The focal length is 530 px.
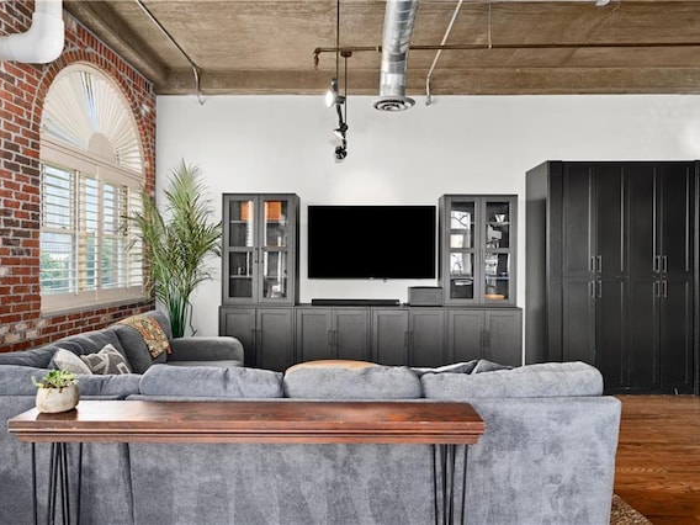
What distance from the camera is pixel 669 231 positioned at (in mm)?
5147

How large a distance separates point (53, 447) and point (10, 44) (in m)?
2.43

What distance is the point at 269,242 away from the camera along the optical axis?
5567mm

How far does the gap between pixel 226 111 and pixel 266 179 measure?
0.89m

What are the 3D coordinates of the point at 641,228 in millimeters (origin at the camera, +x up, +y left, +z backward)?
(330, -2840, -5153)

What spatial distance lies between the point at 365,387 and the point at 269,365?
3311 mm

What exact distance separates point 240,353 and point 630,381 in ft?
12.4

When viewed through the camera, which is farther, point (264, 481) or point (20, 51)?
point (20, 51)

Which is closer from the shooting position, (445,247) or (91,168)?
(91,168)

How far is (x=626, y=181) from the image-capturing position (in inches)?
202

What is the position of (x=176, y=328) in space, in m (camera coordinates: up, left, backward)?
(-0.68, 1.78, -5.48)

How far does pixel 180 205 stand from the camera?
5513mm

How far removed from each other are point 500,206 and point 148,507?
175 inches

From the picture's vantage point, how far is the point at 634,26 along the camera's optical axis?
463 centimetres

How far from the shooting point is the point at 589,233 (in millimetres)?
5166

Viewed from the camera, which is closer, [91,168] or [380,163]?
[91,168]

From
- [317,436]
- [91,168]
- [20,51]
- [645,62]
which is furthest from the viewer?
[645,62]

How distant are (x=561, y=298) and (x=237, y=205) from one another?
340 centimetres

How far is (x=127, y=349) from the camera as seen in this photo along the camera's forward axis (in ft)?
12.9

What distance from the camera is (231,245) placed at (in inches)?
219

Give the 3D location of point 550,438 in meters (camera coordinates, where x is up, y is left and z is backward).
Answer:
(-0.73, -0.84, -2.21)

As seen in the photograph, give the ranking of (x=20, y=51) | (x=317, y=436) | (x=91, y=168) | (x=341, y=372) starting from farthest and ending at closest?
(x=91, y=168) > (x=20, y=51) > (x=341, y=372) > (x=317, y=436)

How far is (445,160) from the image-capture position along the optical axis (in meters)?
5.92
